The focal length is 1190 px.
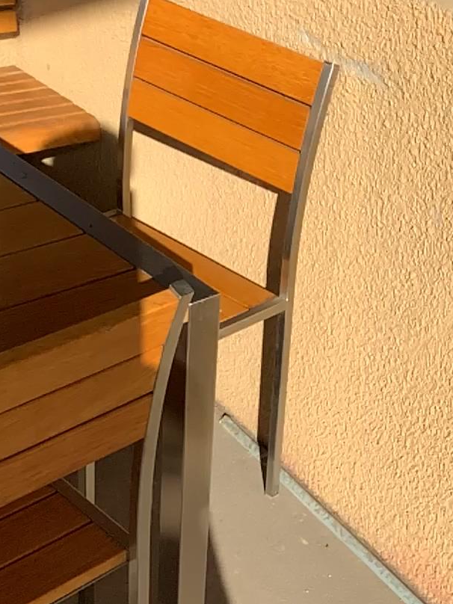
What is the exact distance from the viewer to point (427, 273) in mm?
1844

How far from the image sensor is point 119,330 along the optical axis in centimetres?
125

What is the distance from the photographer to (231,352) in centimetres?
247

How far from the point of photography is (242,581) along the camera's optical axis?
210 centimetres

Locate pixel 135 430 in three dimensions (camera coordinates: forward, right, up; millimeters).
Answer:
(1399, -105, -150)

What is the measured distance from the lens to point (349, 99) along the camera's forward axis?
192cm

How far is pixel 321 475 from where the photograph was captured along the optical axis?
2.26 meters

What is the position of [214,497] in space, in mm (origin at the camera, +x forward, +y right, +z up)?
(2316, -23, -380)

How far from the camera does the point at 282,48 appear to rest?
196 centimetres

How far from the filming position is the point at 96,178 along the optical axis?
8.93ft

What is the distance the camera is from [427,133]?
5.78 ft
